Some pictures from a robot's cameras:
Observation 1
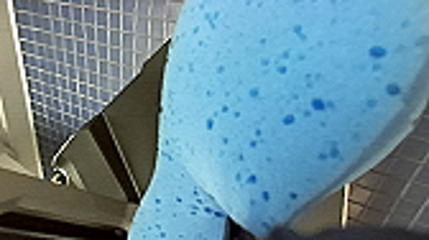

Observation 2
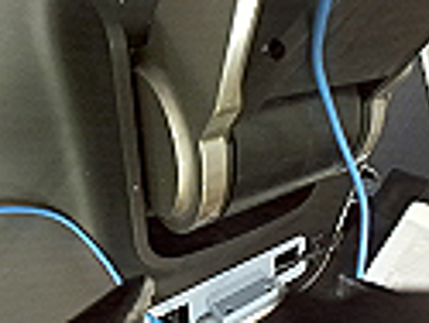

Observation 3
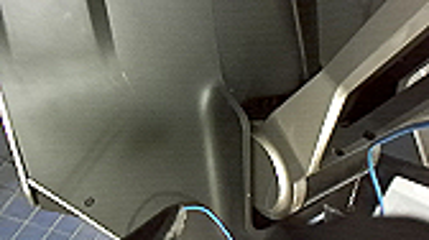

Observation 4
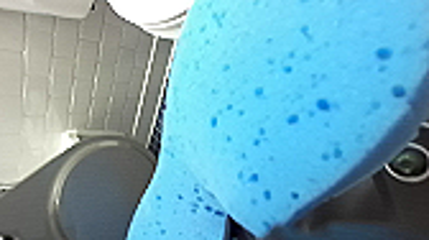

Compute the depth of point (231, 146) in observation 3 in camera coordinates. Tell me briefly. Looks like 27.7 cm.
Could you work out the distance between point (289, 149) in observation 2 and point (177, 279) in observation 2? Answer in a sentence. My estimate is 16.4 cm.
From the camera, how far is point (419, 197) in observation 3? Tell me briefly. 78.3 cm, roughly.
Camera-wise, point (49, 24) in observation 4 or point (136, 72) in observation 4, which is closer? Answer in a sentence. It looks like point (49, 24) in observation 4 is nearer.
